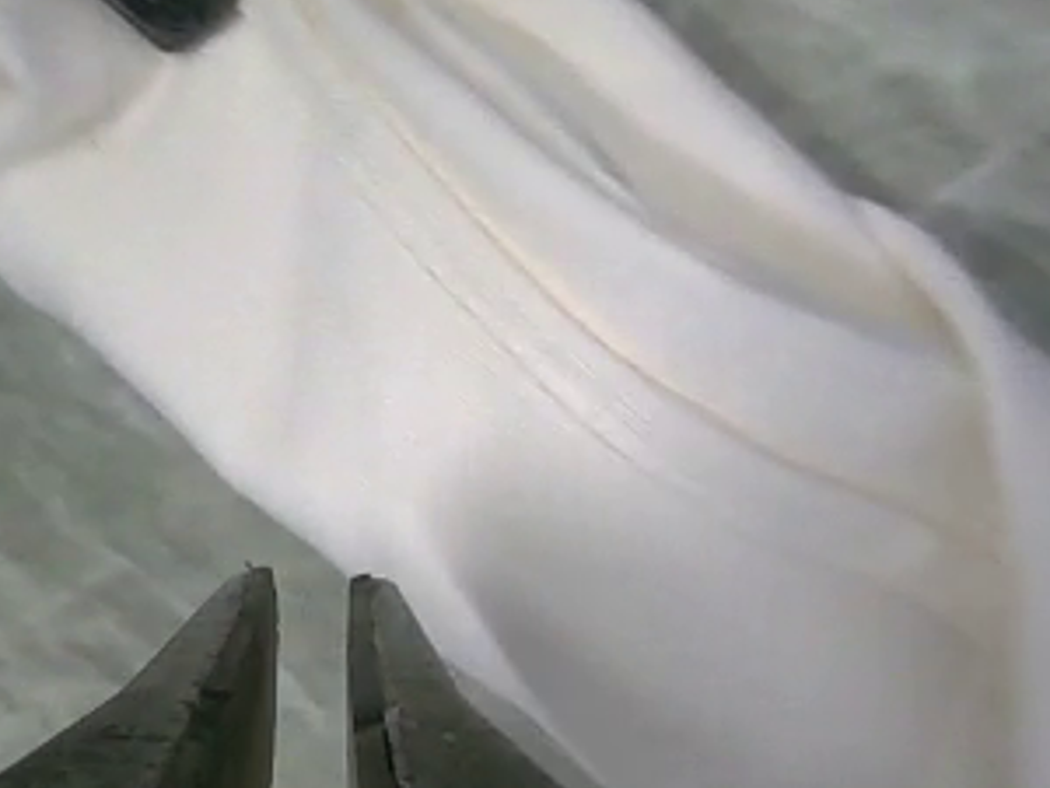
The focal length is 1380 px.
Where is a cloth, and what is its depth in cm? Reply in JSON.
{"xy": [481, 288], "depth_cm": 18.6}
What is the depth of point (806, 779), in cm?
19.4
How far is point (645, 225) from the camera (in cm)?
17.7
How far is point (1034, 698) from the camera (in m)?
0.174
